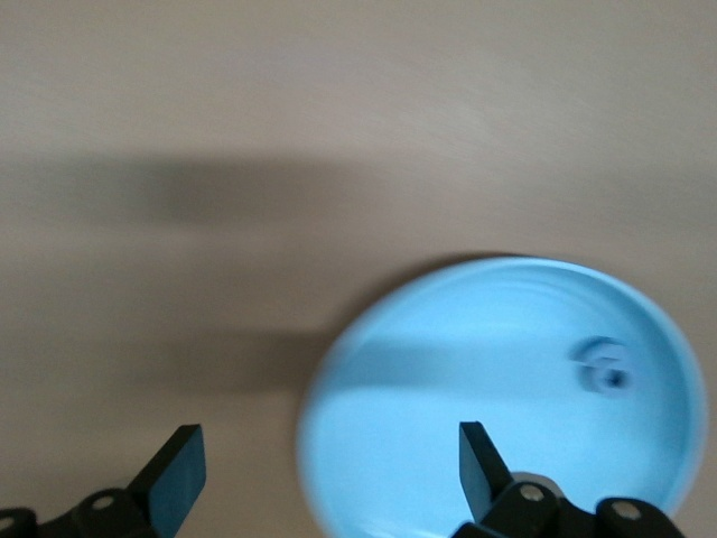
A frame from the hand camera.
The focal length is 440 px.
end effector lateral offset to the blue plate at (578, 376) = right 5.1 inches
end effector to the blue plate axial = 2.7 inches
